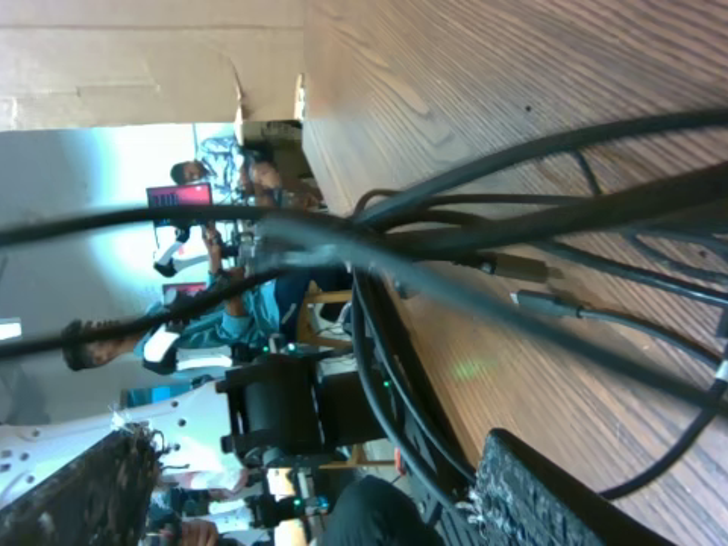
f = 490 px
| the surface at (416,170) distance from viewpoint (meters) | 0.411 |
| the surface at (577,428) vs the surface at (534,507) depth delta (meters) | 0.182 |
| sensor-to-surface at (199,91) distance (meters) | 0.752 |
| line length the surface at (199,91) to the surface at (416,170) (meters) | 0.498 |
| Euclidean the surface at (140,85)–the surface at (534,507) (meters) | 0.806 |
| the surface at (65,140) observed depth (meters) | 3.237 |
